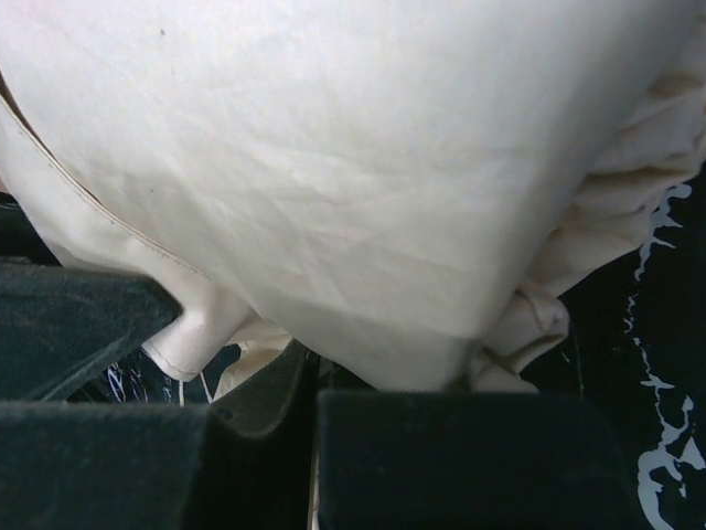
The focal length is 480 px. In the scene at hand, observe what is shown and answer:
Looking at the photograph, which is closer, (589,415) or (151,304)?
(589,415)

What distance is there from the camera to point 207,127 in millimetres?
78

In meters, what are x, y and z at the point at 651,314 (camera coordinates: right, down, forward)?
(0.059, 0.010, 0.094)

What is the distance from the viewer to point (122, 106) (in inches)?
3.29

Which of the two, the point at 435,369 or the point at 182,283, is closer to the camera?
the point at 435,369

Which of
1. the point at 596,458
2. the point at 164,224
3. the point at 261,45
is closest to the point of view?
the point at 596,458

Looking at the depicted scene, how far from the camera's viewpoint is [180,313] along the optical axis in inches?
4.27

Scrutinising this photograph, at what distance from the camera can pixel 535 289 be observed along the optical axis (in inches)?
3.31

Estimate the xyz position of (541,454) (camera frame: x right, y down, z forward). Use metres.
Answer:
(0.012, 0.012, 0.031)

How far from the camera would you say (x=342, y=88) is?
67 mm

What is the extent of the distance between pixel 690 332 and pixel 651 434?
0.025 meters

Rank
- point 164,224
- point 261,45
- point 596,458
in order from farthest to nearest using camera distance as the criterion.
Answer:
point 164,224, point 261,45, point 596,458

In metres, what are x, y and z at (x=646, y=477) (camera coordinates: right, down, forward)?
(0.064, 0.047, 0.104)

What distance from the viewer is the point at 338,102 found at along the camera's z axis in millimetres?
68

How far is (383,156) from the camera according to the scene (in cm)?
6.9

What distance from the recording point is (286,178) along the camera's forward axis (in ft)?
0.249

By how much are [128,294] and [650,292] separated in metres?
0.106

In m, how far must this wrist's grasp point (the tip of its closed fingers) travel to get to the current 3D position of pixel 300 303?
0.062

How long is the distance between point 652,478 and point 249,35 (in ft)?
0.386

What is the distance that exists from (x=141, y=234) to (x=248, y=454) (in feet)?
0.237

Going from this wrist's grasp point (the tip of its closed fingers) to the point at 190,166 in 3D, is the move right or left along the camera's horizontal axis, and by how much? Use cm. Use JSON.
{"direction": "left", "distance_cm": 1.9}

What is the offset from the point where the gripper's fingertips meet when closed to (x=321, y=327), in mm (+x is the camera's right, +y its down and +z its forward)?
(3, -7, -59)

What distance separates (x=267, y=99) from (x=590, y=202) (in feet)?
0.173

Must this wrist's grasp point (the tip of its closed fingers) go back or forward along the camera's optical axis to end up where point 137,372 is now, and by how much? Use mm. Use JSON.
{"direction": "forward", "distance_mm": 166}

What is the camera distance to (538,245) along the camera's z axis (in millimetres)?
71

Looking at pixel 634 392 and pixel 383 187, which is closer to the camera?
pixel 383 187

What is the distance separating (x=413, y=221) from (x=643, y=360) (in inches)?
2.46
